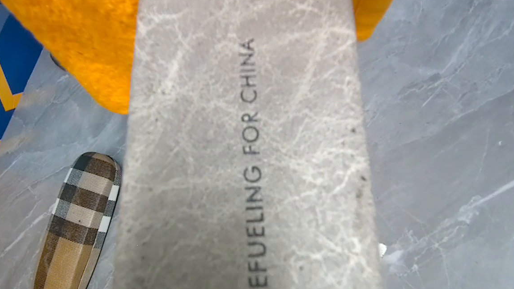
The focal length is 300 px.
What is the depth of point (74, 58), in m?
0.132
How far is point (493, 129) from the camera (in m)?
0.210
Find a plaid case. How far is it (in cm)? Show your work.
Position in the image: (81, 212)
Endpoints: (49, 226), (103, 243)
Apparent size = √((103 − 49)² + (243 − 226)²) = 57 px
Physical size ≈ 5.7 cm
Distance from the camera = focal length × physical size / apparent size = 300 × 5.7 / 57 = 30.0 cm
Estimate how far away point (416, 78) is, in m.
0.241
